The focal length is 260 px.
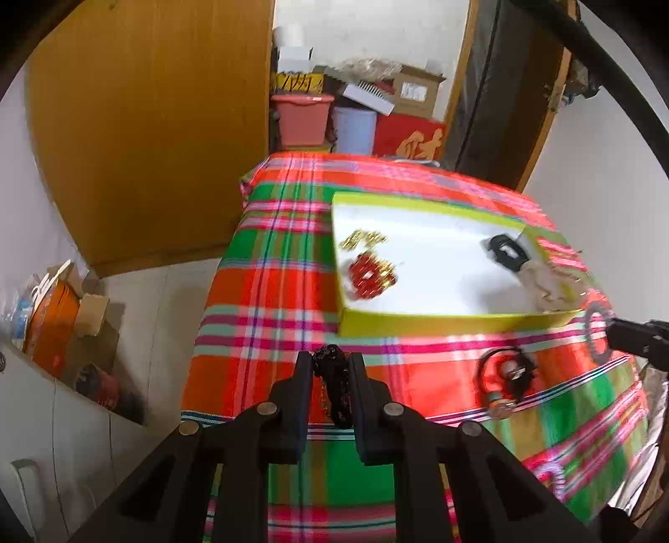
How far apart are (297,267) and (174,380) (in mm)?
630

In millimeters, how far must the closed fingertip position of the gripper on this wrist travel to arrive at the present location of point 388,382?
58

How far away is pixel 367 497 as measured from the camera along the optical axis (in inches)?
4.48

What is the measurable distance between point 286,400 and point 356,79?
106.2 cm

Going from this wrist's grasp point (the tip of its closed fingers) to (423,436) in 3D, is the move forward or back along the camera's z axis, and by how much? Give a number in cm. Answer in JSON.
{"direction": "back", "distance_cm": 6.7}

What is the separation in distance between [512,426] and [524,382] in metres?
0.037

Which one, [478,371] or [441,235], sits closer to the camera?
[478,371]

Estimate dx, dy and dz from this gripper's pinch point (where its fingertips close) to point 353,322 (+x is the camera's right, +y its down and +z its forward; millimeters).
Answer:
(15, -14, 37)

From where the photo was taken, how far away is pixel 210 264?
88.8cm

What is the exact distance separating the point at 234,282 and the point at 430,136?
1.260m

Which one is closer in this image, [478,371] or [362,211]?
[478,371]

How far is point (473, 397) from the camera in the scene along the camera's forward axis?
15.9 centimetres

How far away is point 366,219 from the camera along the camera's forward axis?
0.272 m

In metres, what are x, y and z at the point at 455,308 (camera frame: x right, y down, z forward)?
(0.110, 0.015, 0.209)

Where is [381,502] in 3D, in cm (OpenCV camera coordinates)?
(3.0, 12.5, 11.2)

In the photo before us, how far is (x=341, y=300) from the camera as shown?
0.550 ft

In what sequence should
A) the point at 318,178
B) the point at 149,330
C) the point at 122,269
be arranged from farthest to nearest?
the point at 122,269, the point at 149,330, the point at 318,178

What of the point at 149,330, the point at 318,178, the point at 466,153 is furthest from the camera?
the point at 466,153

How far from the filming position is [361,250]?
9.51 inches

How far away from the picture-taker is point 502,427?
142 millimetres

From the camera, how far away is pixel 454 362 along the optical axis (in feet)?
0.582

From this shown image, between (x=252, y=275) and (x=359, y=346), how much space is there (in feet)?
0.351

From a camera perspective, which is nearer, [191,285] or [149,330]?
[149,330]

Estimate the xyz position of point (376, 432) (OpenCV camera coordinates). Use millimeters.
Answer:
(14, 44, 71)

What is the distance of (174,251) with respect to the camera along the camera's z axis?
0.813 metres

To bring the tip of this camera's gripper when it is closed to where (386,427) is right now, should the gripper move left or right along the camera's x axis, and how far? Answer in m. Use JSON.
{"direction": "right", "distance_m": 0.018}

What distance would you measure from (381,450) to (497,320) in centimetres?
16.7
